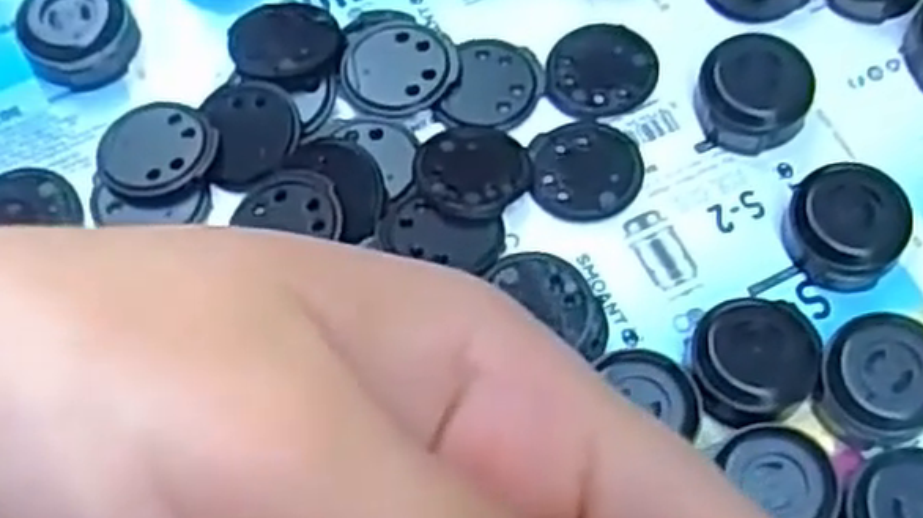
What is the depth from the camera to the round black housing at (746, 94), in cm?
28.6
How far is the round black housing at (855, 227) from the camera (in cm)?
27.0
